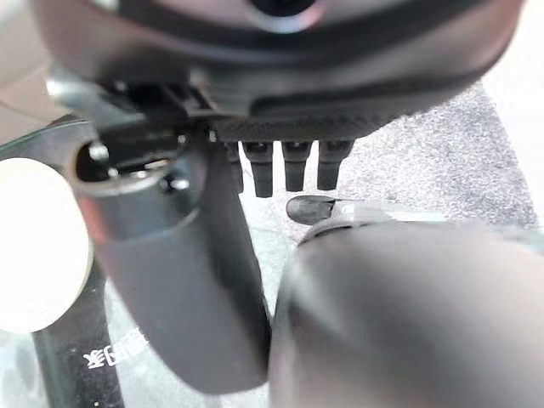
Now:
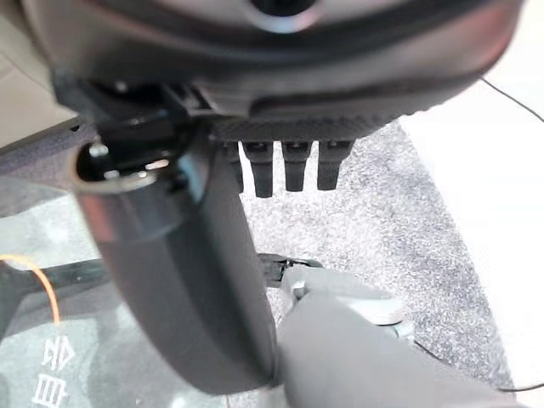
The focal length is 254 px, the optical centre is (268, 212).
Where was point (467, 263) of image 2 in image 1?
[527, 202]
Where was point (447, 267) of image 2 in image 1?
[503, 206]
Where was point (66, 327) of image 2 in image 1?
hidden
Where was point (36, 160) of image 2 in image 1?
hidden
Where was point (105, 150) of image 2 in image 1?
on the gripper
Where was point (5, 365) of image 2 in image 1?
hidden
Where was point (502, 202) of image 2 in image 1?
out of view
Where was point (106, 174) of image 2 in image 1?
on the gripper
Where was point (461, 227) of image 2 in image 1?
[525, 165]
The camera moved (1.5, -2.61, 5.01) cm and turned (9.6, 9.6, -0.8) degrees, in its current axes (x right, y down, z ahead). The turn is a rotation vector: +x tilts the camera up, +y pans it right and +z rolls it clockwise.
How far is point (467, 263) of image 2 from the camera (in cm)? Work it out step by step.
Match in image 1: (527, 202)
Lens distortion: small
Without the rotation = (527, 202) rotated by (-9.6, -9.6, 0.8) degrees = (454, 246)
Parallax in y = 246 - 263 = -17 px
Pixels from centre = 246 - 212 = 34 px
Depth = (focal length * move down - pixels from centre * move ahead) / parallax = (254 * (-2.61) - 34 * 5.01) / (-17) = (-662.94 - 170.34) / (-17) = -833.28 / (-17) = 49.0 cm
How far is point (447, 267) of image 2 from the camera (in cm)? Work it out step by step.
Match in image 1: (503, 206)
Lens distortion: small
Without the rotation = (503, 206) rotated by (-9.6, -9.6, 0.8) degrees = (436, 250)
Parallax in y = 250 - 267 = -17 px
Pixels from centre = 250 - 212 = 38 px
Depth = (focal length * move down - pixels from centre * move ahead) / parallax = (254 * (-2.61) - 38 * 5.01) / (-17) = (-662.94 - 190.38) / (-17) = -853.32 / (-17) = 50.2 cm
